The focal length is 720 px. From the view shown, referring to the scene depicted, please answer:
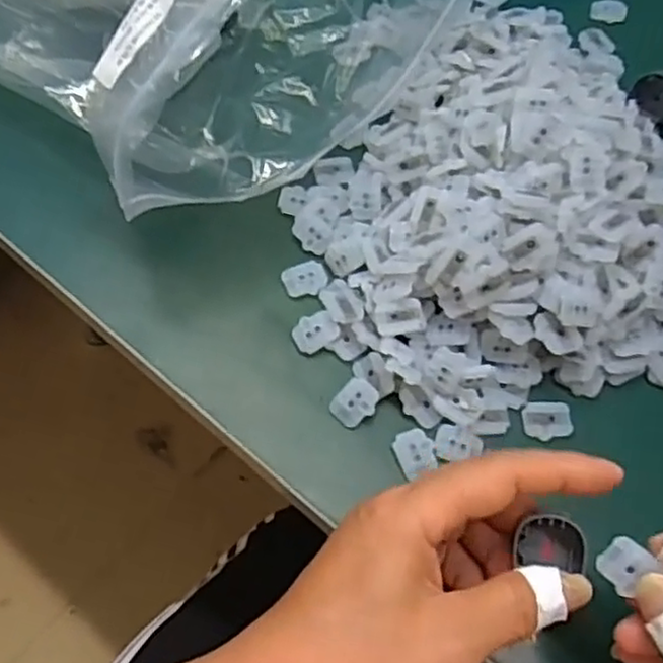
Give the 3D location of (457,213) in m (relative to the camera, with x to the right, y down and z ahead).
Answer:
(0.059, -0.055, 0.337)

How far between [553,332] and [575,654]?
136 millimetres

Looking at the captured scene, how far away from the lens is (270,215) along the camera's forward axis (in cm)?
38.4

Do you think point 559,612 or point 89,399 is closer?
point 559,612

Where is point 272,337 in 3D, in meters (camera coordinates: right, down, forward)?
(-0.029, 0.003, 0.354)

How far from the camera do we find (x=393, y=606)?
0.225 metres

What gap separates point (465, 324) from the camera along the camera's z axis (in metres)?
0.341

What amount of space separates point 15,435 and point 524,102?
2.856 ft

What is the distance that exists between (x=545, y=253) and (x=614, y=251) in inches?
1.31

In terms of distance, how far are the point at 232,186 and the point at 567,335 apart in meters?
0.190

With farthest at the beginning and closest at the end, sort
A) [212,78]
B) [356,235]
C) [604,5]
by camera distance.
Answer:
[604,5] > [212,78] > [356,235]

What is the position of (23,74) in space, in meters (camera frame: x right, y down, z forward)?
(-0.179, -0.149, 0.409)

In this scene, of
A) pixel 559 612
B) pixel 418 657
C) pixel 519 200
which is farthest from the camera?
pixel 519 200

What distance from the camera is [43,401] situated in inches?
39.50

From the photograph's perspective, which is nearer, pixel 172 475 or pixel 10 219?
pixel 10 219

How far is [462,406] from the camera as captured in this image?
33.3cm

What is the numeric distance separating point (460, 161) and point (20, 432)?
0.844 metres

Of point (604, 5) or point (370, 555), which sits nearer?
point (370, 555)

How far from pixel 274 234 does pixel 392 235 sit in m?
0.066

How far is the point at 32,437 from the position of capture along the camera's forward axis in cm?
99.5

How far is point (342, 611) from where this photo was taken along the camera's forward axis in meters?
0.224

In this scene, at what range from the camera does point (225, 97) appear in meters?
0.420

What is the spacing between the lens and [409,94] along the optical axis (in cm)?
41.4
